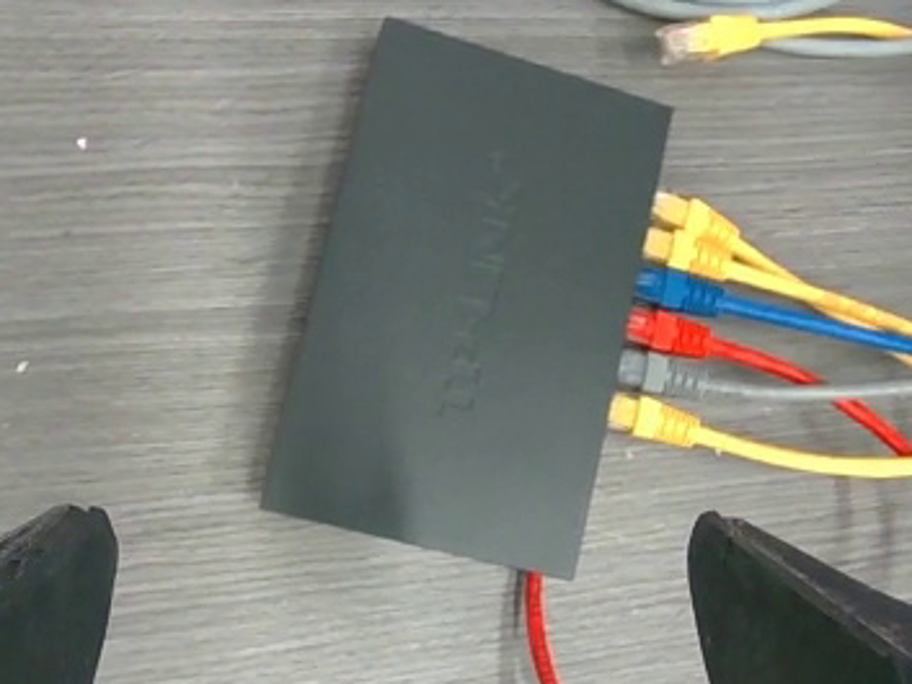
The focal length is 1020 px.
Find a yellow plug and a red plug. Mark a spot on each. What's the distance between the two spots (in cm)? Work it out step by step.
Yellow plug: pixel (642, 416), depth ≈ 32.9 cm
Red plug: pixel (665, 331), depth ≈ 33.6 cm
Gap in the image plane ≈ 3.0 cm
Depth gap = 33.6 - 32.9 = 0.7 cm
Total distance = √(gap in the image plane² + depth gap²) = √(3.0² + 0.7²) = 3.1 cm
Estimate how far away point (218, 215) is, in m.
0.326
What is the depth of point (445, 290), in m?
0.313
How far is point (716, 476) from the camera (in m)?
0.365
